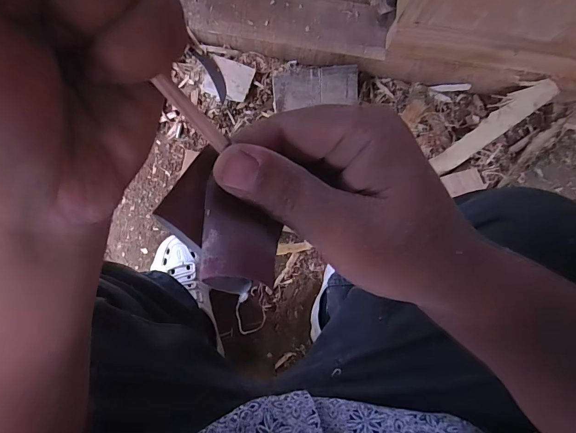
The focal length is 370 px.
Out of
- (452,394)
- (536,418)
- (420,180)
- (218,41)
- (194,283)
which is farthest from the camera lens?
(218,41)

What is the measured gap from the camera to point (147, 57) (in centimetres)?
10.7

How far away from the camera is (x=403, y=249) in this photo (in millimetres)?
152

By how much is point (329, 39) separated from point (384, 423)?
68.5 cm

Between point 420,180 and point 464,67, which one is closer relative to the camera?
point 420,180

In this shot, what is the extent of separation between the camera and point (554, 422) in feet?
0.796

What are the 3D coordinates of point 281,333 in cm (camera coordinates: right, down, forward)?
(-1.5, 22.0, 70.0)

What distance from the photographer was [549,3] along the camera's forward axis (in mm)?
592

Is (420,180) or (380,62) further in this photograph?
(380,62)

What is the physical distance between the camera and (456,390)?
0.303 meters

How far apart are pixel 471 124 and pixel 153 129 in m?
0.797

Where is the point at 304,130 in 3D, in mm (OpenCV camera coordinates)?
(6, -34, 145)

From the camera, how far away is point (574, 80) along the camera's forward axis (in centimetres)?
74.5

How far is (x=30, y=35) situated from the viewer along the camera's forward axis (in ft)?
0.317

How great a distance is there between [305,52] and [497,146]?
44.0 cm

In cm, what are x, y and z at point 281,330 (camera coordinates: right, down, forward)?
(-1.4, 21.5, 70.1)

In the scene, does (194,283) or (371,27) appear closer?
(194,283)

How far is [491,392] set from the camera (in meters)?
0.292

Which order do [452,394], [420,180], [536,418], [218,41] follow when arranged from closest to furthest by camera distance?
[420,180] < [536,418] < [452,394] < [218,41]

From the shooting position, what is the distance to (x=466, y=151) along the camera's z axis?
763mm

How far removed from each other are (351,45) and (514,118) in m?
0.357

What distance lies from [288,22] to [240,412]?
703mm

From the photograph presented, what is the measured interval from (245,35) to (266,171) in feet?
2.250
